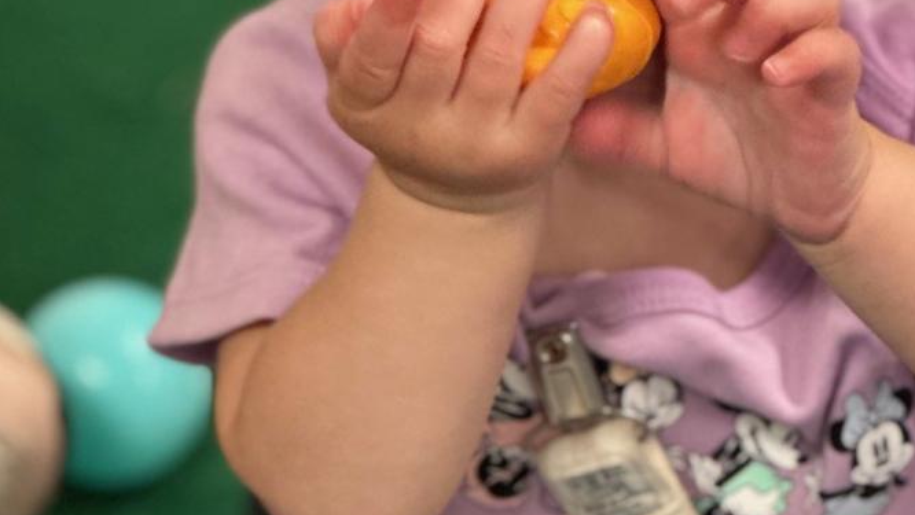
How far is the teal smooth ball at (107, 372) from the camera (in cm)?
113.3
